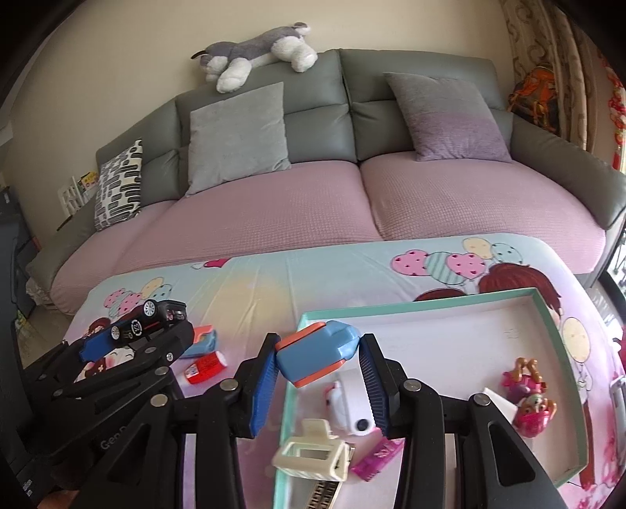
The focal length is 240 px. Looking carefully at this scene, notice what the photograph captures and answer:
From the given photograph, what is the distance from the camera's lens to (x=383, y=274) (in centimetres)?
31.9

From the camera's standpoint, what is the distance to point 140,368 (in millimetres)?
86

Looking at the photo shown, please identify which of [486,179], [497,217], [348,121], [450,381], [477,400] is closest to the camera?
[477,400]

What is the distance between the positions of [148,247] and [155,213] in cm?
39.7

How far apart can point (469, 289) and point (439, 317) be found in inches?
2.68

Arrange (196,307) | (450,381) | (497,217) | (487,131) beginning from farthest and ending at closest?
(487,131)
(497,217)
(196,307)
(450,381)

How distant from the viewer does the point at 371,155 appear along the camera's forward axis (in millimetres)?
809

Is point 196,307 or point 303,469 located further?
point 196,307

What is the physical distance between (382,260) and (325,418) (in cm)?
22.8

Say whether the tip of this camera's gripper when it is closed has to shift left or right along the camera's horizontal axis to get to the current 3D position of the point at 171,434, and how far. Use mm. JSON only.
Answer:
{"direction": "left", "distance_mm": 48}

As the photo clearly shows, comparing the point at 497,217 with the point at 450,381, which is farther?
the point at 497,217

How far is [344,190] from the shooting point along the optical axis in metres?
0.572

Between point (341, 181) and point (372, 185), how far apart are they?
0.286 ft

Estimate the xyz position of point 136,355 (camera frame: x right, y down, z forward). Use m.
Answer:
(-0.092, 0.040, 0.092)

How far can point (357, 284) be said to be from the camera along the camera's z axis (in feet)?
1.032

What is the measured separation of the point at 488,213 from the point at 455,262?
215mm

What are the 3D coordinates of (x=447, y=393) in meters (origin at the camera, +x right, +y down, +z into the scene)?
(0.124, 0.111, 0.185)

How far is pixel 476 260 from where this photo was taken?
0.990 ft

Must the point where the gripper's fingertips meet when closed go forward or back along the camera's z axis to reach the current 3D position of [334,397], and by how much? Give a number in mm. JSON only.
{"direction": "forward", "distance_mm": 58}

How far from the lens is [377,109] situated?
72.7 cm

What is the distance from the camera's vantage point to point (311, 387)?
0.222m

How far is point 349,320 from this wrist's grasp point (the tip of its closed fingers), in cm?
13.1

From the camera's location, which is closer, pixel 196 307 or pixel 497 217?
pixel 196 307

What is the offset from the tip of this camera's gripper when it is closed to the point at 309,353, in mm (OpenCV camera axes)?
(-5, -3, -28)

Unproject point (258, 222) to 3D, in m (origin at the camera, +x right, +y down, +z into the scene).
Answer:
(-0.130, -0.118, 0.507)

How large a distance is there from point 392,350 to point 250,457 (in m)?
0.180

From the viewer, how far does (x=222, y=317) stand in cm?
31.1
